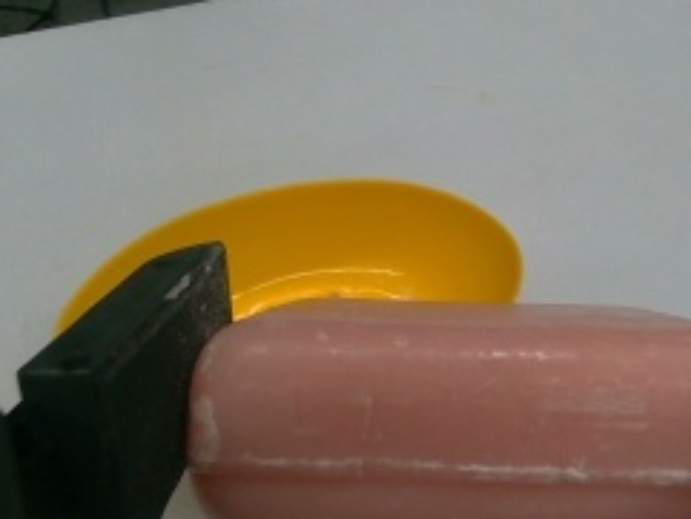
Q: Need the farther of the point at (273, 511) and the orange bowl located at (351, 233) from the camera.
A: the orange bowl located at (351, 233)
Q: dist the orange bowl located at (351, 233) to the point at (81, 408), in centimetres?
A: 14.3 cm
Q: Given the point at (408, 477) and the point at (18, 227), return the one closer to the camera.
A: the point at (408, 477)
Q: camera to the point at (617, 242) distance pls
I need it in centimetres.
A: 24.7 cm
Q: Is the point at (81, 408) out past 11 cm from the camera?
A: no
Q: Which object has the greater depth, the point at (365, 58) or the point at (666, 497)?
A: the point at (365, 58)
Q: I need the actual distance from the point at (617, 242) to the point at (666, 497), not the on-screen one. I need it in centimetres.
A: 20.0 cm
